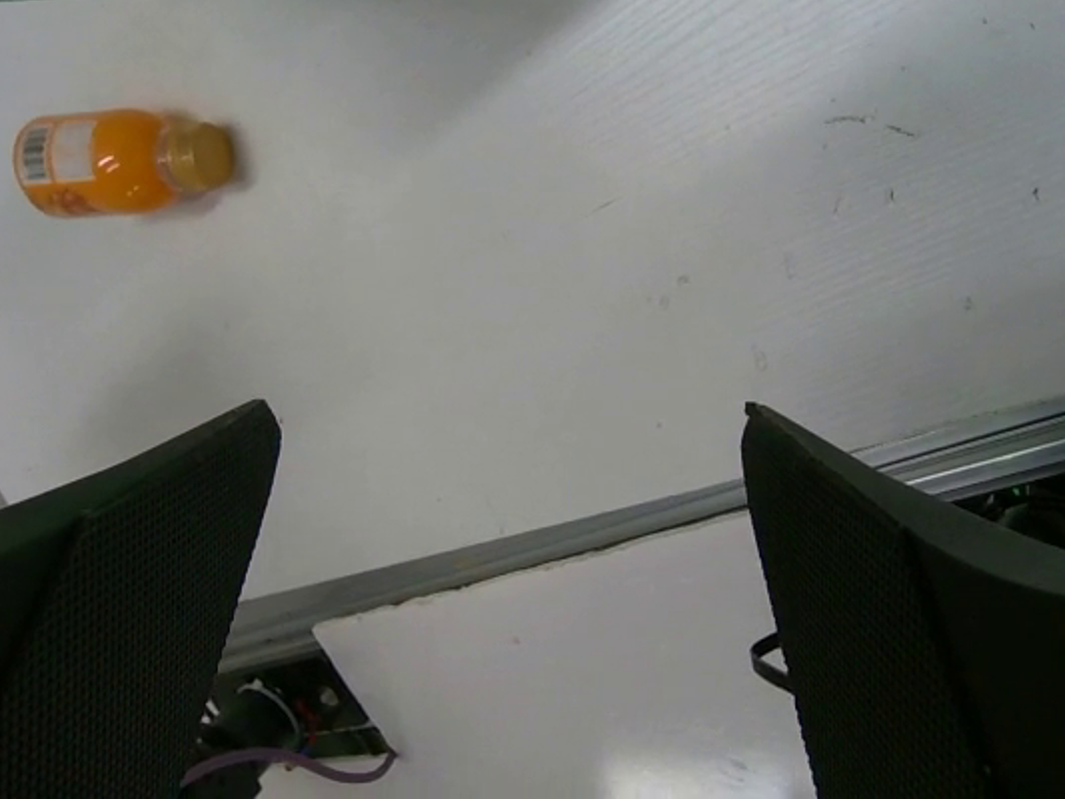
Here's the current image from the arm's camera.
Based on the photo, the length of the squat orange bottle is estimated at 12.8 cm.
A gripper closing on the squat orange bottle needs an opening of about 5.9 cm.
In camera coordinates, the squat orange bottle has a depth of 44.7 cm.
